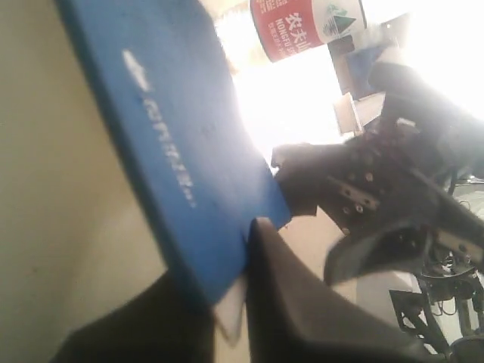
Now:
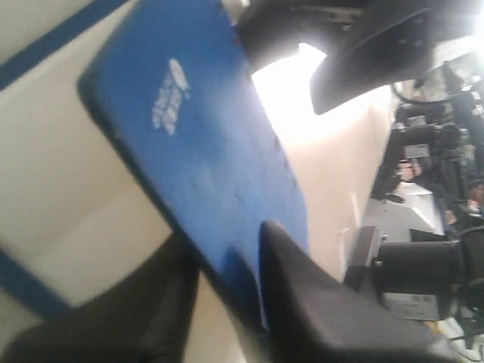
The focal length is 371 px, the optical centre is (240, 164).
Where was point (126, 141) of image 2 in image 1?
moved
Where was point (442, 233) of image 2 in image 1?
[419, 291]
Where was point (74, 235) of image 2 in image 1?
out of view
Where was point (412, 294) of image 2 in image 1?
out of view
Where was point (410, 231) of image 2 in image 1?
[389, 292]
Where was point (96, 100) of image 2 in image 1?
moved
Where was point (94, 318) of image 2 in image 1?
on the gripper
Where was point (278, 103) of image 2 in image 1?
hidden
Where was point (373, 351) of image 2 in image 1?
on the gripper
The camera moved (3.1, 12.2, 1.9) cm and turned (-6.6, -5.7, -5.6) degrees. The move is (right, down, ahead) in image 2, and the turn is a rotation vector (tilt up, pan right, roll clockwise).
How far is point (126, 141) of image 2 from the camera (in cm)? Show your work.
In image 1: it moved, so can't triangulate
Depth ≈ 7.0 cm
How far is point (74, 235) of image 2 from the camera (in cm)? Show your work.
In image 1: out of view, so can't triangulate
Depth ≈ 13.1 cm
